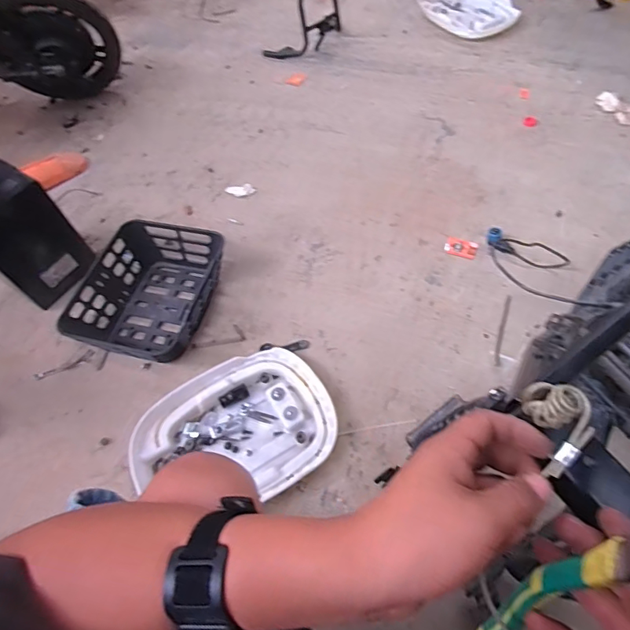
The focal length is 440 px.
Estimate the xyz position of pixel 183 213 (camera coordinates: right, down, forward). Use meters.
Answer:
(-0.362, -0.280, 1.221)

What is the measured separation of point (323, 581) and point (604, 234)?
1.135 metres

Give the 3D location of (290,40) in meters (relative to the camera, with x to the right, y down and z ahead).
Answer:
(-0.098, -1.098, 1.773)

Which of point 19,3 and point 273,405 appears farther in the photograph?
point 19,3

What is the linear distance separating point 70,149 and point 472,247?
126.3 centimetres

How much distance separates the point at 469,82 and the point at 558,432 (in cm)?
156.6

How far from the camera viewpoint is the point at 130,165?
1.372 metres

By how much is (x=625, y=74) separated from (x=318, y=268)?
1.254 metres

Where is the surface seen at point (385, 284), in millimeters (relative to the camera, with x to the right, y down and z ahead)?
(165, -71, 1039)

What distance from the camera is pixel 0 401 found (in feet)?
3.007

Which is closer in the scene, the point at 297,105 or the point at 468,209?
the point at 468,209

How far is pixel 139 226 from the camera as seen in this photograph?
1.048 meters

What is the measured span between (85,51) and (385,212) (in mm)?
1181

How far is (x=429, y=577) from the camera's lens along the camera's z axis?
8.45 inches

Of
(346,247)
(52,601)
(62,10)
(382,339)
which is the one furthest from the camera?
(62,10)

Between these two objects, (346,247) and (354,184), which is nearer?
(346,247)

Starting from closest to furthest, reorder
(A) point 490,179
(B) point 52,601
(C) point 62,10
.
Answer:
(B) point 52,601 < (A) point 490,179 < (C) point 62,10

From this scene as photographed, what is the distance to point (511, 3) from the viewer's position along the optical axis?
1.761 meters

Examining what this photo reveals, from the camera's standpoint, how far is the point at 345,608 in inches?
8.81

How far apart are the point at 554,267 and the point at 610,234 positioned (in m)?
0.191

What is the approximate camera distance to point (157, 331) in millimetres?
1003

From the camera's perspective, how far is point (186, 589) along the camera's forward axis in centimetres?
24.2

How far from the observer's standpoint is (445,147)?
4.321 ft
